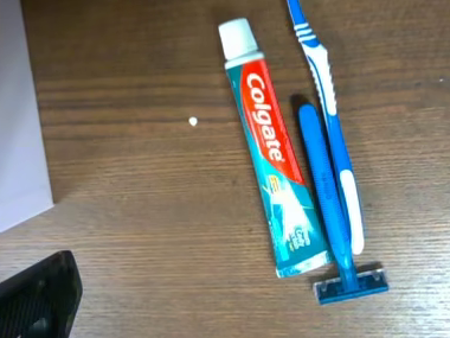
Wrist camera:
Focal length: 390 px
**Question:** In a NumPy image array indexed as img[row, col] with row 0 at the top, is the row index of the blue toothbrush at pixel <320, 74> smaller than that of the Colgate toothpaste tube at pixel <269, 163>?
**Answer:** yes

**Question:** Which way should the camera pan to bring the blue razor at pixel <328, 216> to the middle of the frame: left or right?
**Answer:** right

